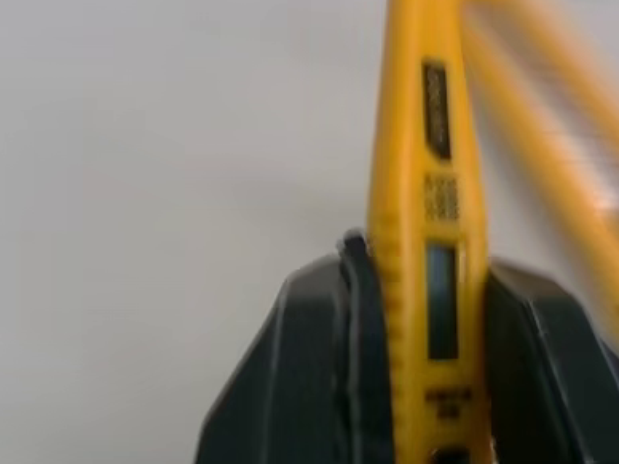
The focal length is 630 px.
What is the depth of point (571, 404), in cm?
6.1
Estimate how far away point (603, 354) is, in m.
0.07
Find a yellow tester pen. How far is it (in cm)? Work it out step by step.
Pixel: (426, 208)
Edges: (379, 279), (486, 272)
Size in pixels = √((486 - 379)² + (279 - 272)²) = 107 px
Physical size ≈ 1.6 cm
Distance from the camera = focal length · physical size / size in pixels = 630 · 1.6 / 107 = 9.4 cm
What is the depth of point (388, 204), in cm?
8.7
